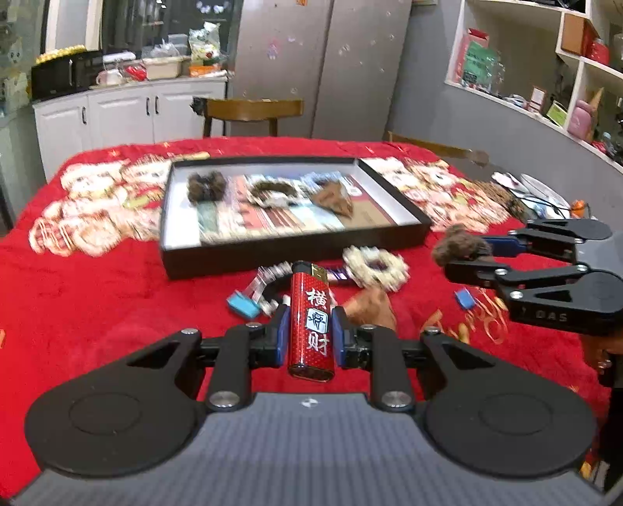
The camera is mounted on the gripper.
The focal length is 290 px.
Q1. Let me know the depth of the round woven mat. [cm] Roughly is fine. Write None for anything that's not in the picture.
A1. None

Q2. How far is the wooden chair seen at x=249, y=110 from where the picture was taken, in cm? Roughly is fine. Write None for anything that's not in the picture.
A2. 108

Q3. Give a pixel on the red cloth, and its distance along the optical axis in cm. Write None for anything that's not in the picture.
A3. x=97, y=296, 23 centimetres

